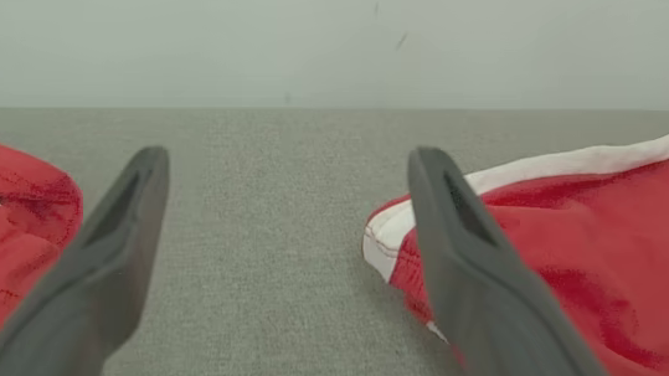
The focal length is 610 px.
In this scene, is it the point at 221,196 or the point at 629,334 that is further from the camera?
the point at 221,196

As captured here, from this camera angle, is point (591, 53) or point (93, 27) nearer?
point (93, 27)

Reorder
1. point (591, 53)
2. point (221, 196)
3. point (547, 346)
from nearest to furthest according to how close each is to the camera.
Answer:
point (547, 346), point (221, 196), point (591, 53)

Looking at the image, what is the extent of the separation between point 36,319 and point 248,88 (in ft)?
1.867

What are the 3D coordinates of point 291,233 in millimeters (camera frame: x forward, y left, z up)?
(319, 23, -23)

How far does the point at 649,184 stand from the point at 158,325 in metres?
0.274

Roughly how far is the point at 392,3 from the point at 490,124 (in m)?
0.205

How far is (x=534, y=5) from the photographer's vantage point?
63.1 cm

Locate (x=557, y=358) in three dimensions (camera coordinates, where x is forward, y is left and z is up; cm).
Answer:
(6.8, -2.3, -1.7)

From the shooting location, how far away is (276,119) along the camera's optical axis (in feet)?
1.415

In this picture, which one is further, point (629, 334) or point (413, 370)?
point (413, 370)

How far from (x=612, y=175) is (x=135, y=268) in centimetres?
32.1

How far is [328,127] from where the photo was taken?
42.7 centimetres

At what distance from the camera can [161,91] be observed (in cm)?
60.6

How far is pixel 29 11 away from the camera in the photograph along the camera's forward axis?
0.534 metres

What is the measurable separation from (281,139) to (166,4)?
242mm

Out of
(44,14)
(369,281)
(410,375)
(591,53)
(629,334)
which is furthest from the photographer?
(591,53)

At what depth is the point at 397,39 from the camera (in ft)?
2.047

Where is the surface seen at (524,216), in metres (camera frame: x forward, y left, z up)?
(0.253, -0.075, -0.010)

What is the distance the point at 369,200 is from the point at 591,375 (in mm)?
285

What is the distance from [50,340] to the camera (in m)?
0.069

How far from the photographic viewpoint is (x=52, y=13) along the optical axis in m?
0.539

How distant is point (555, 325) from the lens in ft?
0.236
